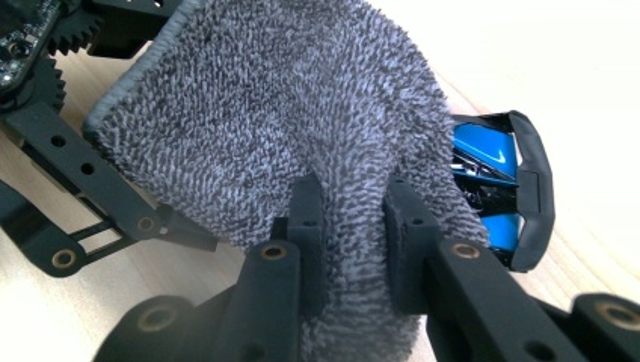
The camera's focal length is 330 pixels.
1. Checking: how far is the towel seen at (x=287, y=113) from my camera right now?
Around 10.5 cm
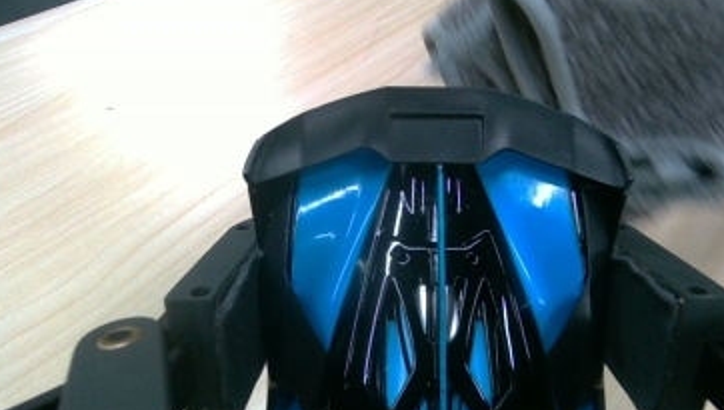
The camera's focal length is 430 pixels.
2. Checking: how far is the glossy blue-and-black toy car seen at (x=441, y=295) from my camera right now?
Around 7.3 cm
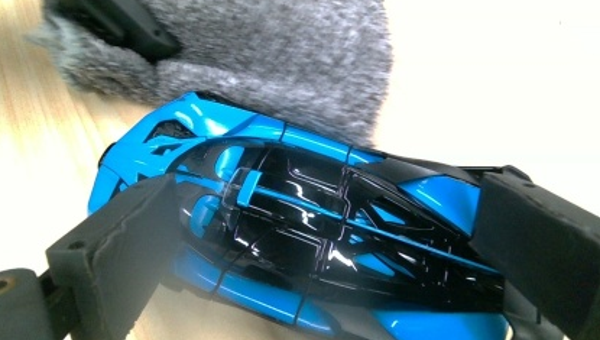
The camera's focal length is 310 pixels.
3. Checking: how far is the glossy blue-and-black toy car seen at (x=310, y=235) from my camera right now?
Around 9.1 cm
